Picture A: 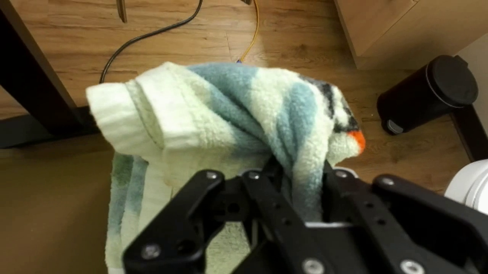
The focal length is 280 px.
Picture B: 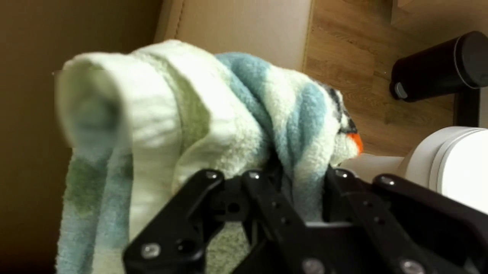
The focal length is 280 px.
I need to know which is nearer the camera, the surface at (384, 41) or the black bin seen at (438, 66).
That's the black bin seen at (438, 66).
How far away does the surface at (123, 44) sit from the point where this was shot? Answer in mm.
370 millimeters.
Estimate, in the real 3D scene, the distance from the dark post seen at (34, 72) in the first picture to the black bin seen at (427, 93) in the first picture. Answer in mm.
Roughly 1169 millimeters.
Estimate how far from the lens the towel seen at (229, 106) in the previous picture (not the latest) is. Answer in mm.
Roughly 155 millimeters from the viewpoint.
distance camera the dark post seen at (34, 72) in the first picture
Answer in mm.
Close to 506 millimeters.
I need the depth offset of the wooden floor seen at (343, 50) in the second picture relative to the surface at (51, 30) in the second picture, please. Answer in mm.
Around 776 millimeters, I think.
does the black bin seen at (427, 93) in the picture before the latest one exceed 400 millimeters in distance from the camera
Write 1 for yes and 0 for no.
1
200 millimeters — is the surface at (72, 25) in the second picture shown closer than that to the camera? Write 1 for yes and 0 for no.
0
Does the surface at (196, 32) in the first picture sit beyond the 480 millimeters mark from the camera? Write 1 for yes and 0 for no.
1
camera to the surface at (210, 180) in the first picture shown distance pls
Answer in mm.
It's about 124 millimeters away.
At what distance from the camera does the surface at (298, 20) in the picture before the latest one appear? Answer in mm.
The camera is 1268 millimeters from the surface at (298, 20) in the picture before the latest one.
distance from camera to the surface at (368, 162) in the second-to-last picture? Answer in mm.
It's roughly 1120 millimeters from the lens.
